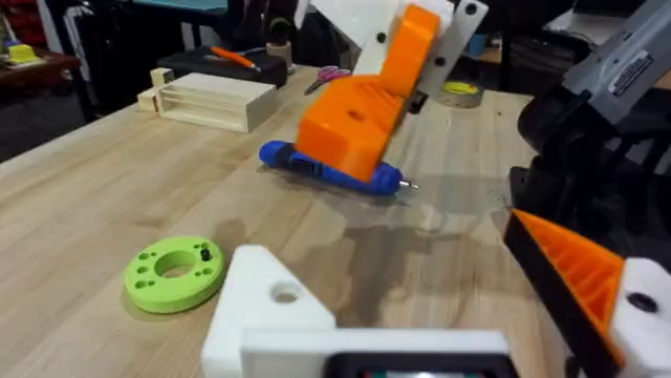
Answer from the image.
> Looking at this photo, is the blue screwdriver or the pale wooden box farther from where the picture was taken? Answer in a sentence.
For the blue screwdriver versus the pale wooden box, the deeper object is the pale wooden box.
